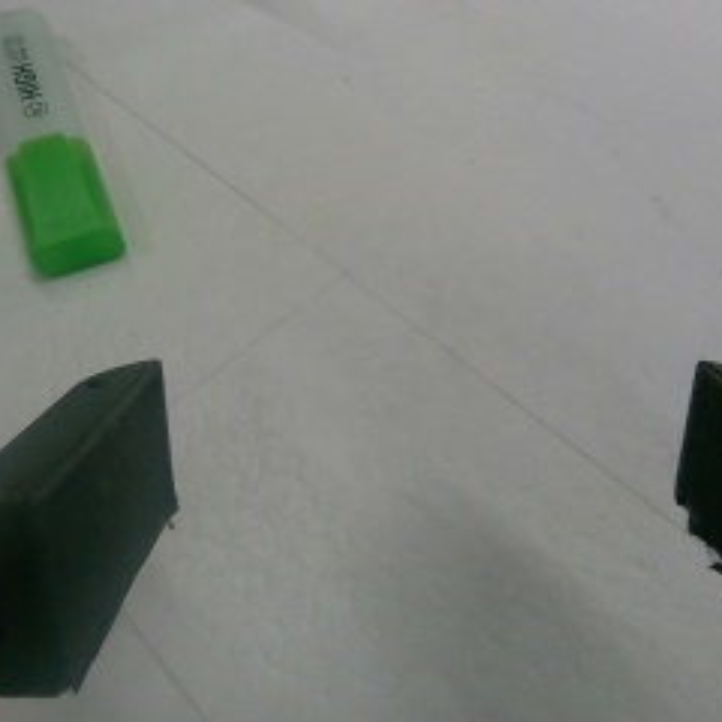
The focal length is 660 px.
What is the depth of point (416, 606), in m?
0.131
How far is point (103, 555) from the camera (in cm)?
7.5
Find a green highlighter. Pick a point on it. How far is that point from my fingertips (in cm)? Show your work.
Where the fingertips would meet: at (417, 398), depth ~ 11.2 cm
Green highlighter: at (73, 233), depth ~ 16.8 cm
Forward = object depth - fingertip depth = 16.8 - 11.2 = 5.6 cm
Right of the fingertips ~ -8.4 cm
Down from the fingertips ~ -3.9 cm
Straight-line distance = sqrt(forward**2 + right**2 + down**2) = sqrt(5.6**2 + (-8.4)**2 + (-3.9)**2) = 10.8 cm
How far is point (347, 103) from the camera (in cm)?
22.0
